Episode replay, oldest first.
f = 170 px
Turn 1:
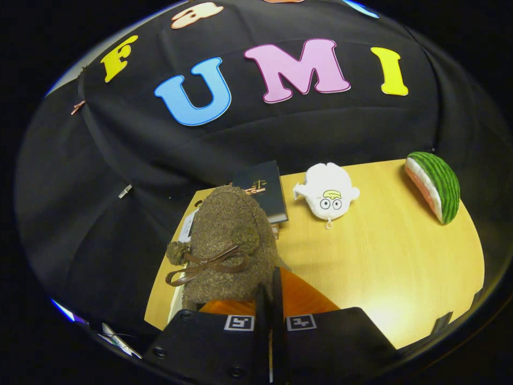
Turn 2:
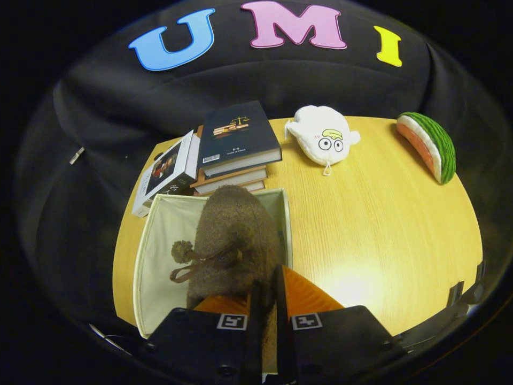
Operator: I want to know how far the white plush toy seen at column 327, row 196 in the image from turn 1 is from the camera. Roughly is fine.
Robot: Somewhere near 0.45 m.
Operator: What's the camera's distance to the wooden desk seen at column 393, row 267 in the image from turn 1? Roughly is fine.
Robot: Estimated at 0.30 m.
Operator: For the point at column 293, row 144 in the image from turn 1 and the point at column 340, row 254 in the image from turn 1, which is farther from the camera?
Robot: My answer is the point at column 293, row 144 in the image from turn 1.
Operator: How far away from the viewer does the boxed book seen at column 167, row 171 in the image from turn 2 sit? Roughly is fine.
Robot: The camera is 0.39 m from the boxed book seen at column 167, row 171 in the image from turn 2.
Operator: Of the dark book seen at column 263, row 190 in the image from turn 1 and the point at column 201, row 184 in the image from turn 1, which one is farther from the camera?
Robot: The farther one is the point at column 201, row 184 in the image from turn 1.
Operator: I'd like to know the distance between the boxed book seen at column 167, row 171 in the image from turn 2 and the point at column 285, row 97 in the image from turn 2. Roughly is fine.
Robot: Somewhere around 0.52 m.
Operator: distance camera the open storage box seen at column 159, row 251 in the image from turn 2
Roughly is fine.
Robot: It's 0.23 m away.
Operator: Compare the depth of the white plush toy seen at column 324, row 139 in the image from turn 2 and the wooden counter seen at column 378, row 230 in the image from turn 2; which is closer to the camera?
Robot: It's the wooden counter.
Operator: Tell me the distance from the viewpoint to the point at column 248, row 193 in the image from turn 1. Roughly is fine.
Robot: The depth is 0.53 m.
